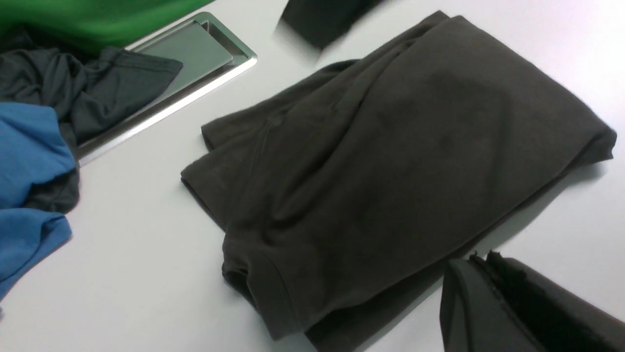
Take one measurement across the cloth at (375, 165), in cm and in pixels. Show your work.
Actual size ≈ 34.1 cm
Opposite edges: (225, 277), (521, 57)
Apparent size = √((521 - 225)² + (277 - 57)²) = 369 px
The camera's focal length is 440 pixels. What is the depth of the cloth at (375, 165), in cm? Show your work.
Distance = focal length × actual size / apparent size = 440 × 34.1 / 369 = 40.7 cm
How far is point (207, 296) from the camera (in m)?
0.360
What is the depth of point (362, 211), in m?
0.367
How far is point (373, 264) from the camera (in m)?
0.356
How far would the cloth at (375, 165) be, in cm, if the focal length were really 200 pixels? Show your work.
Distance = focal length × actual size / apparent size = 200 × 34.1 / 369 = 18.5 cm
